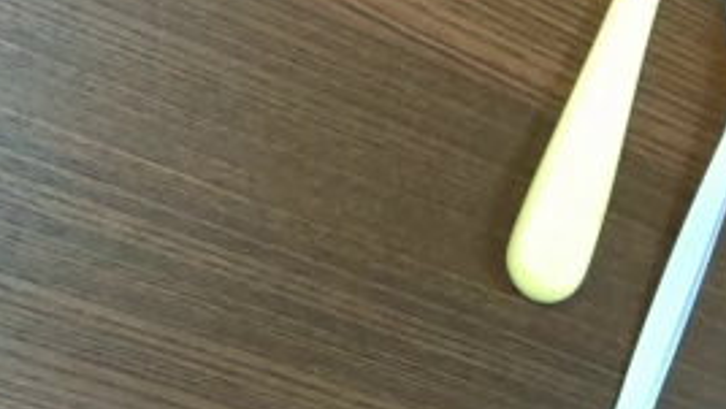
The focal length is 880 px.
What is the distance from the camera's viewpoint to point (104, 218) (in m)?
0.208

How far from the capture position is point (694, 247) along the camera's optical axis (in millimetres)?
236

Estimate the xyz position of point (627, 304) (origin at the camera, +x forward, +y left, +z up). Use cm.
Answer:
(23.2, -7.0, -2.7)

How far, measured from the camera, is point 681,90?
0.795 feet

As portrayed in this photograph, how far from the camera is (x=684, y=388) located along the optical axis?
0.232m

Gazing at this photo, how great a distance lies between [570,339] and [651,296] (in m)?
0.026

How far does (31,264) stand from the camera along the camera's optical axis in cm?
20.4

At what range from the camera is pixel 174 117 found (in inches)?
8.43

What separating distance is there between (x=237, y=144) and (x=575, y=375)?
0.343 feet

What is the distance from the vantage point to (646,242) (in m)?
0.235

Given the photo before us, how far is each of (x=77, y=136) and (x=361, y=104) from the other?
69 millimetres

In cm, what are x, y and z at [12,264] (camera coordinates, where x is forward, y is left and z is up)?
(20.3, 7.9, -1.3)

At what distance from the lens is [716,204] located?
238mm

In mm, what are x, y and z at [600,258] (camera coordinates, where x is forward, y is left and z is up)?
(232, -63, -14)

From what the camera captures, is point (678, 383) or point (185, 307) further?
point (678, 383)

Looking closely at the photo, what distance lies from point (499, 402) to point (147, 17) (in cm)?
12.9

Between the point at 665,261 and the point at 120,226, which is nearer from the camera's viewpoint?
the point at 120,226

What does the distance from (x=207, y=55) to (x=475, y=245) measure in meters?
0.082

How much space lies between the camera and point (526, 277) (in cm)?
22.1

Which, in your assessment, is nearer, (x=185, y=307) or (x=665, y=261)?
(x=185, y=307)
